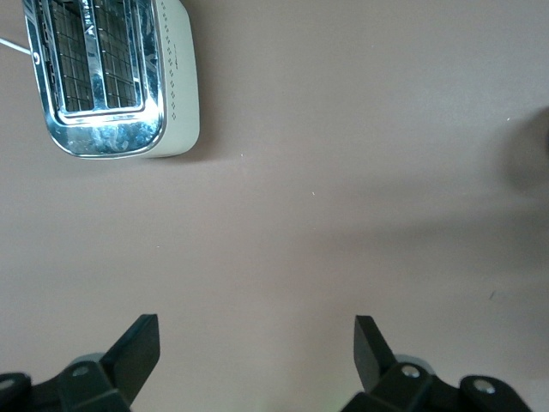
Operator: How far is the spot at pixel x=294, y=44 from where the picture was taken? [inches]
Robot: I'd say 21.1 inches.
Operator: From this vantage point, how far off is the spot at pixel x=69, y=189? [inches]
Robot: Around 23.2 inches.
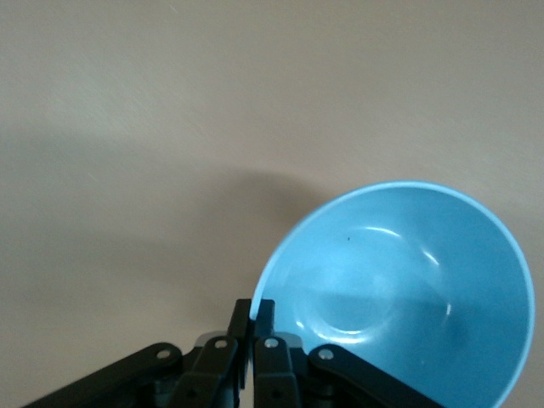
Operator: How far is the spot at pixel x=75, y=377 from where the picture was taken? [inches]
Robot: I'd say 10.6 inches.
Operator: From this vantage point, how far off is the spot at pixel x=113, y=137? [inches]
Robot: Around 9.7 inches.
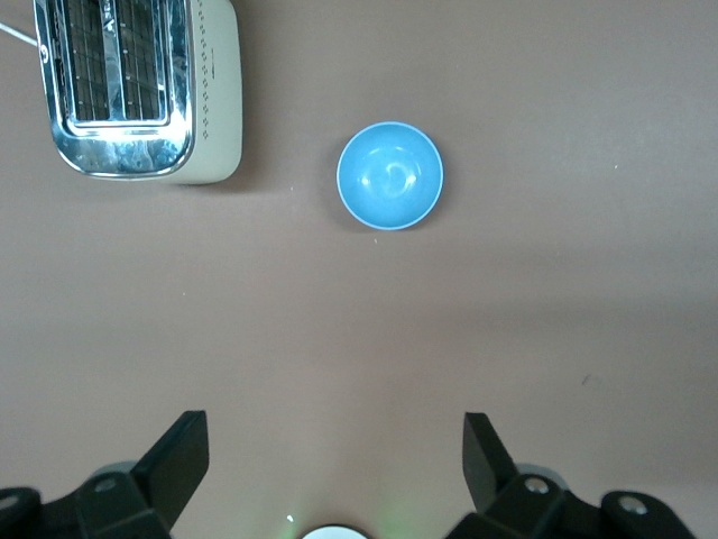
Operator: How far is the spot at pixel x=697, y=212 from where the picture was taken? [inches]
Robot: I'd say 23.3 inches.
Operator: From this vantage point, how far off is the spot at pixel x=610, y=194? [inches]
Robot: Around 23.3 inches.
